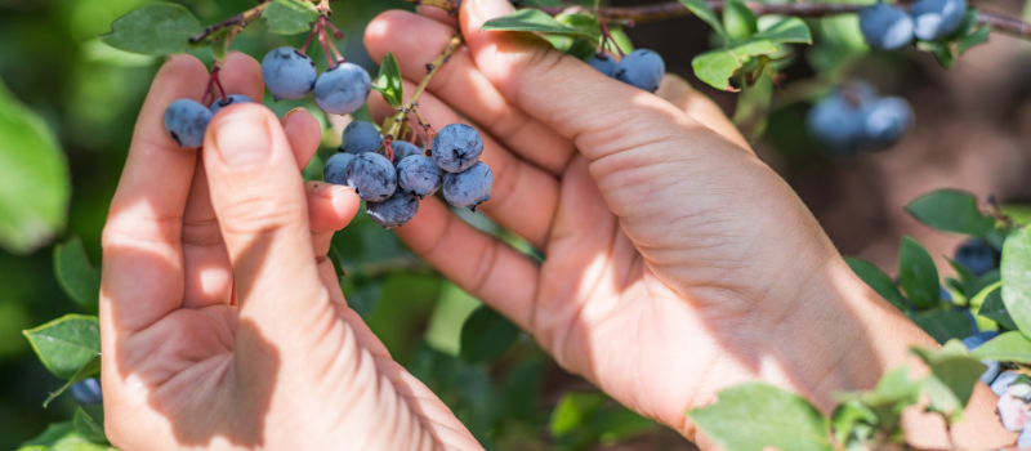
The Euclidean distance from the green leaf at column 530, row 23 to the stem at column 419, row 92 measures 3.5 centimeters.
